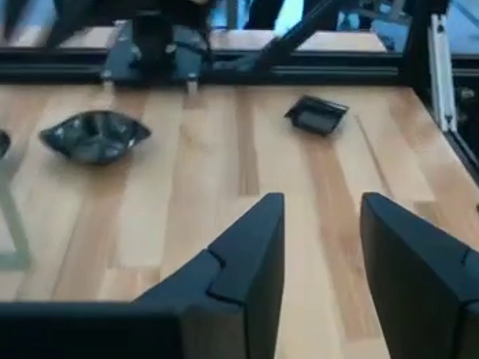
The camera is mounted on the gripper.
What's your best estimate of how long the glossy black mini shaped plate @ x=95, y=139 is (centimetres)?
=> 10.6 cm
